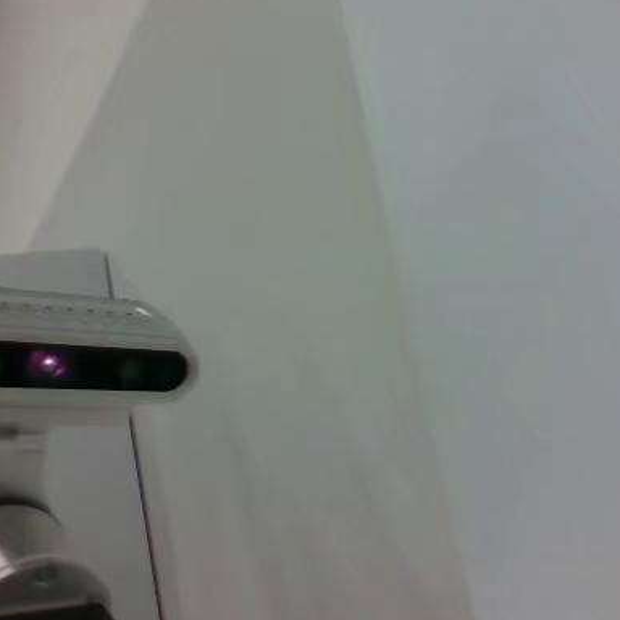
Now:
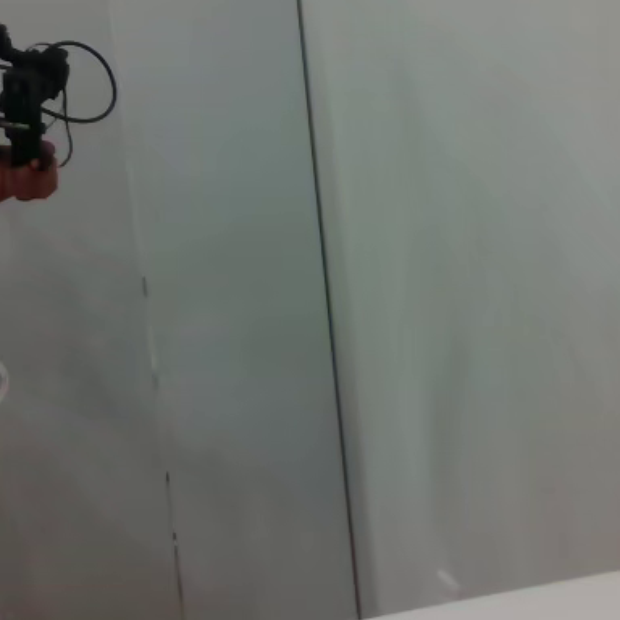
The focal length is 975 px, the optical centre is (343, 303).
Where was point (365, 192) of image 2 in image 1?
[202, 536]
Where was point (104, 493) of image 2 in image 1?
out of view
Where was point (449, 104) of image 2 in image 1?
[274, 444]
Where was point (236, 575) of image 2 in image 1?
out of view
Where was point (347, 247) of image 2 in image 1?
[187, 594]
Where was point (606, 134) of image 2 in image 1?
[409, 456]
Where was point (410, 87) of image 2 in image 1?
[238, 433]
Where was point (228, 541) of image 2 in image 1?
out of view
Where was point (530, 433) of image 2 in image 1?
out of view
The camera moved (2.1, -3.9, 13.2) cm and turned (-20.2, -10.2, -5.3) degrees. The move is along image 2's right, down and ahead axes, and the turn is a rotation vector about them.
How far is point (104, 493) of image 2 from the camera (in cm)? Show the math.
In image 1: out of view, so can't triangulate
Depth ≈ 185.1 cm
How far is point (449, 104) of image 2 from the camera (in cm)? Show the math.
In image 1: (274, 444)
Lens distortion: small
With the camera's turn undone = (274, 444) rotated by (20.2, 10.2, 5.3) degrees = (453, 97)
Parallax in y = 97 − 104 = -7 px, too small to triangulate
Depth ≈ 125.4 cm
